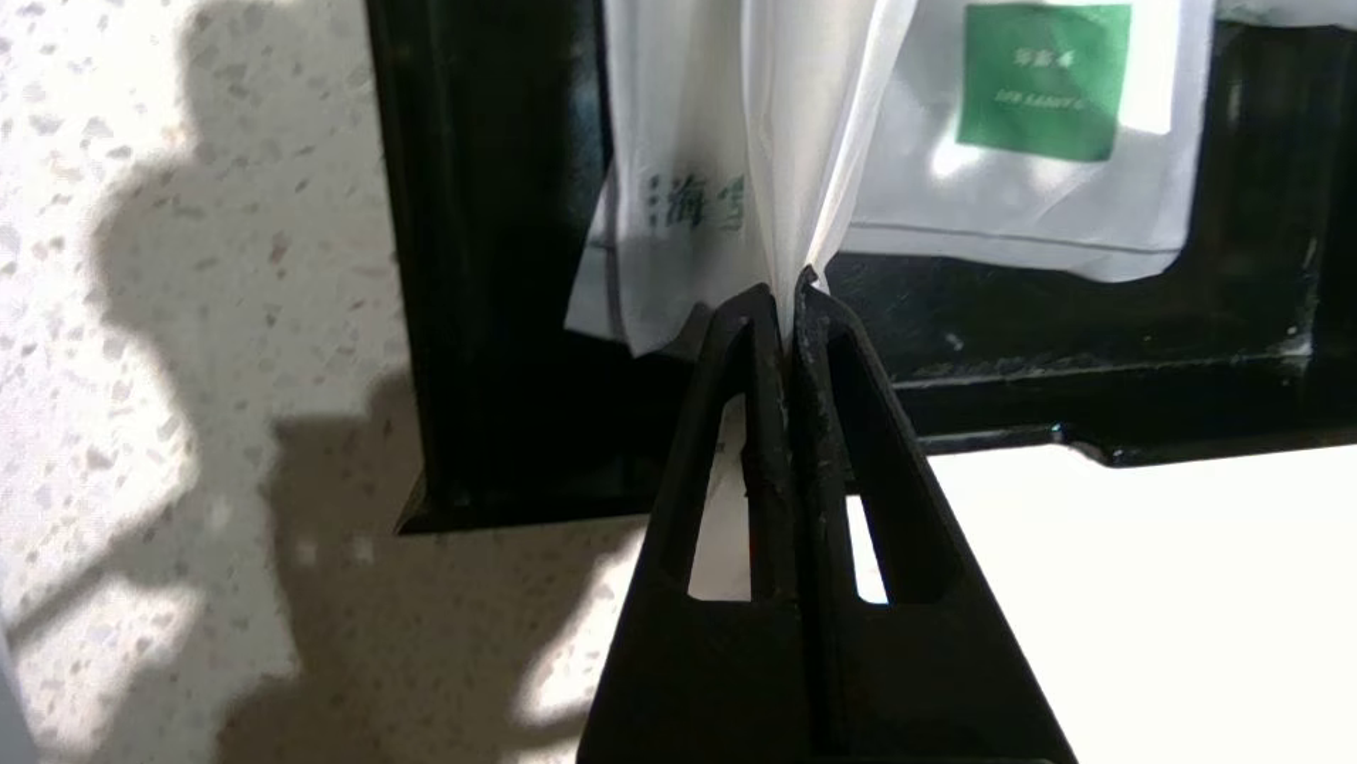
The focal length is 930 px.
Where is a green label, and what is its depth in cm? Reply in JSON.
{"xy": [1044, 80], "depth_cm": 17.1}
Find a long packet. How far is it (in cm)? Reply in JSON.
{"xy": [774, 53], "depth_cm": 14.4}
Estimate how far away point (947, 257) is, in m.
0.20
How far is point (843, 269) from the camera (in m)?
0.20
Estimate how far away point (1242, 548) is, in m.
0.24
